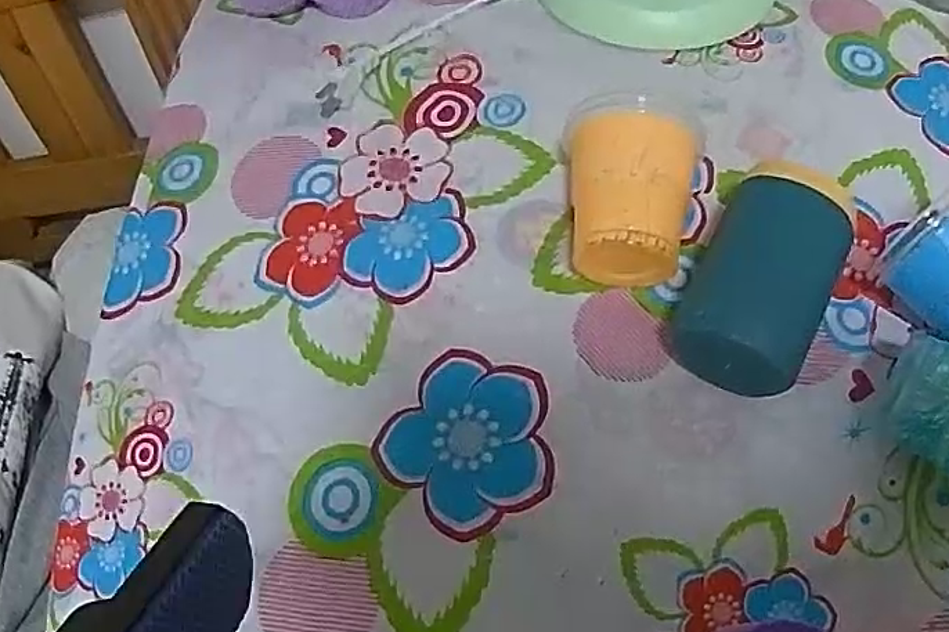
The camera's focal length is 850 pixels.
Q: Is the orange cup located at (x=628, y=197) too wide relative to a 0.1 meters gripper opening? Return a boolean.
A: false
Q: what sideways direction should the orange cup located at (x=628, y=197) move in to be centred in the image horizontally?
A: left
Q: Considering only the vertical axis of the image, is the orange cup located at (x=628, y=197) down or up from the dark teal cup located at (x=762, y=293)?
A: up
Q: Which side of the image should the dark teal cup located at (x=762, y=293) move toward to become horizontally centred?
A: left
